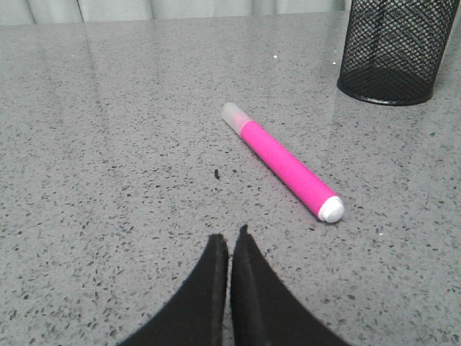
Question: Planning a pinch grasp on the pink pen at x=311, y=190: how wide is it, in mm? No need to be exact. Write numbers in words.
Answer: fifteen millimetres

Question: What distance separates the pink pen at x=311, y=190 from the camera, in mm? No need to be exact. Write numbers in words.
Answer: one hundred ninety-two millimetres

